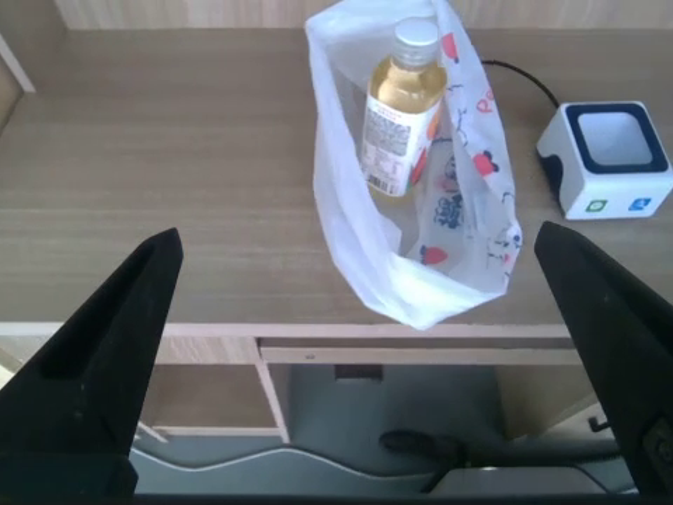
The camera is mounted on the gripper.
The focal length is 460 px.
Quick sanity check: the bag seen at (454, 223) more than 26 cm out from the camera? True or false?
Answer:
true
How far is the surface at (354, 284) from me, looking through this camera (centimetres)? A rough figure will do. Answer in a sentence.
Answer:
The camera is separated from the surface at (354, 284) by 40 cm.
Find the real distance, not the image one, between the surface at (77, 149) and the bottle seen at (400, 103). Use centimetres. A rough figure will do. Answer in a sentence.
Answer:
Measured point to point, the surface at (77, 149) and the bottle seen at (400, 103) are 38 cm apart.
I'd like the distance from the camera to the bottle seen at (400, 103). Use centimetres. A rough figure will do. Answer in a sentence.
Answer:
Relative to the camera, the bottle seen at (400, 103) sits at a depth of 40 cm.
